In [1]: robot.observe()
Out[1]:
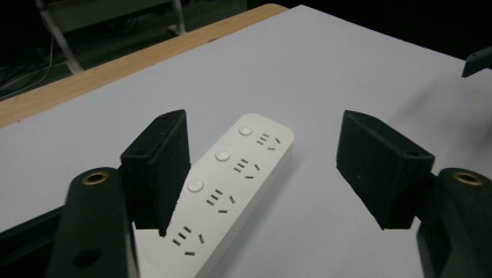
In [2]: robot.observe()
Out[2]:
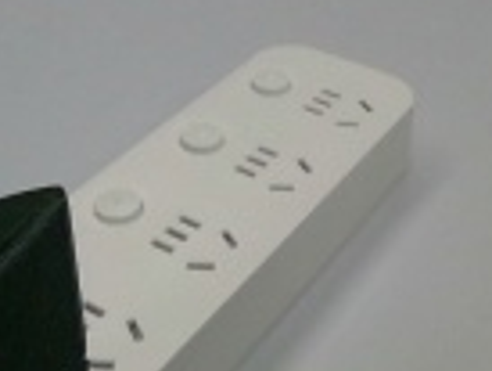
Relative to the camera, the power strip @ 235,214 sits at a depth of 24.3 centimetres.
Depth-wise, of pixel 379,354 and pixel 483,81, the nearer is pixel 379,354.
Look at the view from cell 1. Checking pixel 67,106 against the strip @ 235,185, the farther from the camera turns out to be pixel 67,106.
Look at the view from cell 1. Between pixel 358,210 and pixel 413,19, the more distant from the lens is pixel 413,19.
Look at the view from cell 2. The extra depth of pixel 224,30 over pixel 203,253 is 16.9 centimetres.
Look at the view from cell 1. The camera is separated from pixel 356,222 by 24.1 centimetres.
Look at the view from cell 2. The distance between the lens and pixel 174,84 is 36.0 centimetres.
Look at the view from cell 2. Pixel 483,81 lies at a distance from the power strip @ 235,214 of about 16.8 centimetres.
